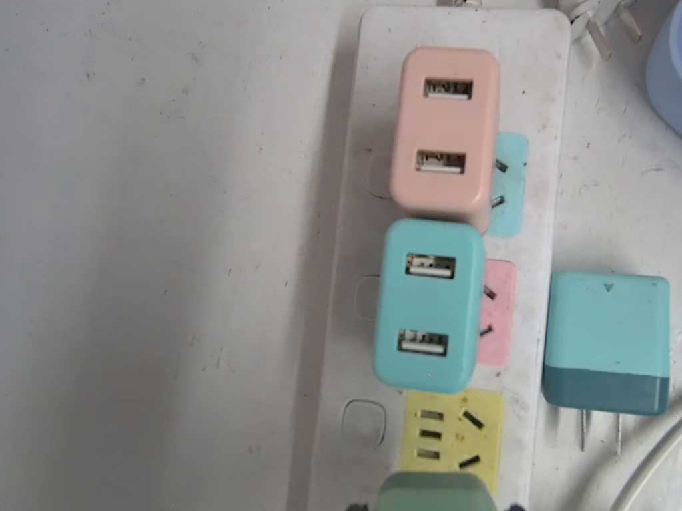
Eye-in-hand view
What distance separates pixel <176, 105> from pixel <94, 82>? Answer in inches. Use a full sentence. A straight line from pixel <176, 105> to pixel <94, 82> would be 1.8 in long.
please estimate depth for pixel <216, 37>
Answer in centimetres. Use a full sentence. Measured from the camera, pixel <216, 37> is 22.8 cm away.
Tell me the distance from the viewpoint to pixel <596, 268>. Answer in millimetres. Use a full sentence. Seen from the camera, pixel <596, 268> lies at a depth of 162 mm.
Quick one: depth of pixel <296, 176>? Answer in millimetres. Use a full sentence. From where the picture was taken, pixel <296, 176> is about 209 mm away.
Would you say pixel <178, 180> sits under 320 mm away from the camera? yes
